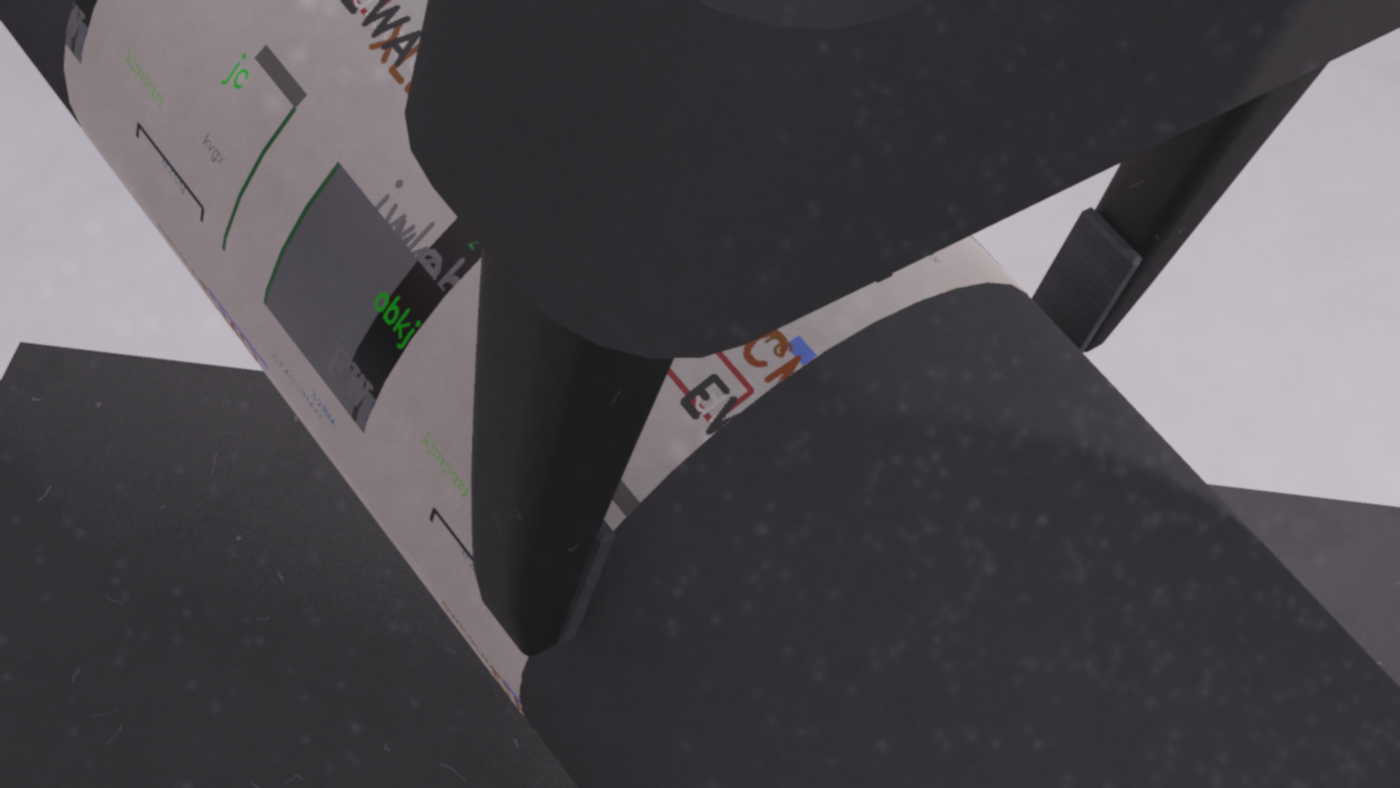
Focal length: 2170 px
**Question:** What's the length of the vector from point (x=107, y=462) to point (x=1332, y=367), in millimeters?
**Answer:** about 1261 mm

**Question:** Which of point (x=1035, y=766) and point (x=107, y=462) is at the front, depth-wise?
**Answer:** point (x=1035, y=766)

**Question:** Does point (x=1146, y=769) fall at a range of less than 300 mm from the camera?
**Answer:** yes

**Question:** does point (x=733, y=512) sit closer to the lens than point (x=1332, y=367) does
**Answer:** yes

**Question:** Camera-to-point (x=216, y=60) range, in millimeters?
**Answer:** about 287 mm

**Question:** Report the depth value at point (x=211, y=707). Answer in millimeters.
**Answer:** about 587 mm

